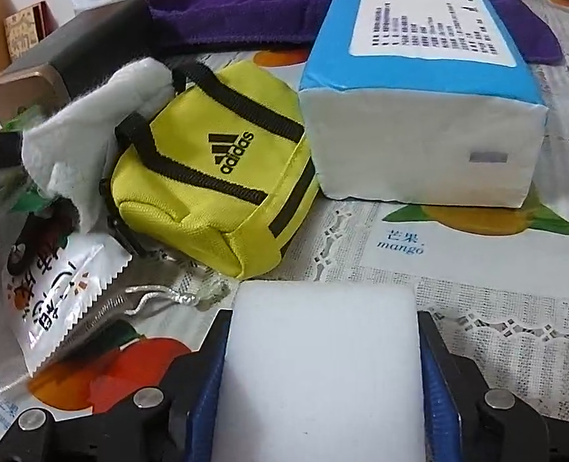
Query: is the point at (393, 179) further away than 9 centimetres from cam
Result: Yes.
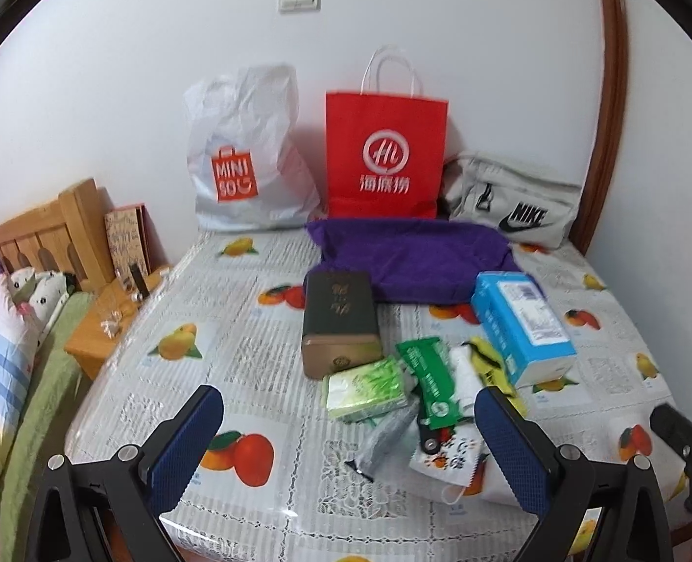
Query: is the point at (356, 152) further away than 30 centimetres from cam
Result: Yes.
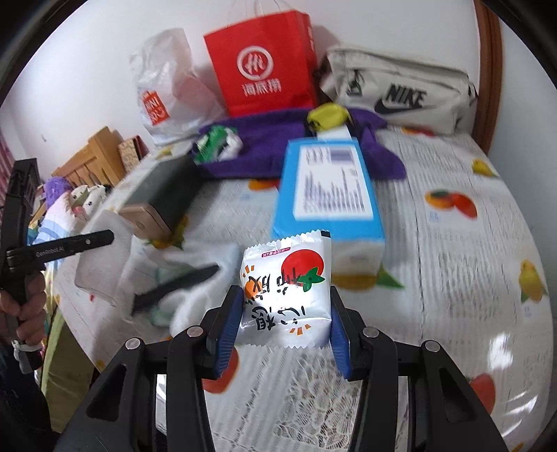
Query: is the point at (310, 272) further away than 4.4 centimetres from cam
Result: Yes.
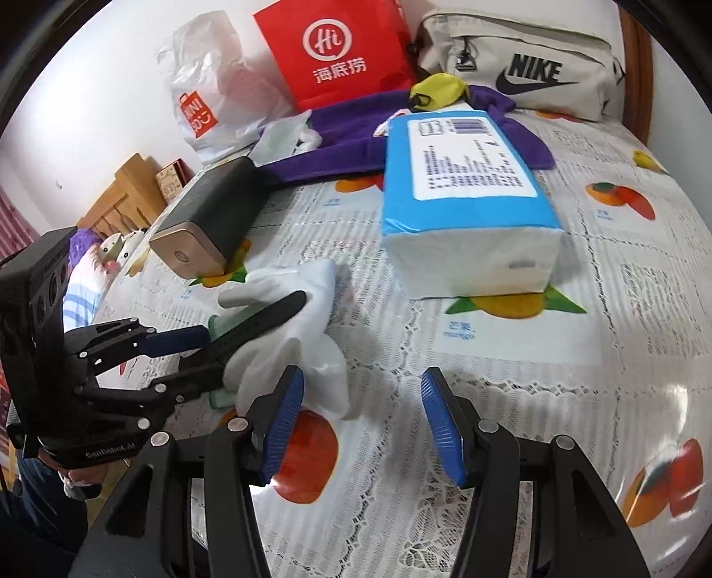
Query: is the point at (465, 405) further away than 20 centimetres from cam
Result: No.
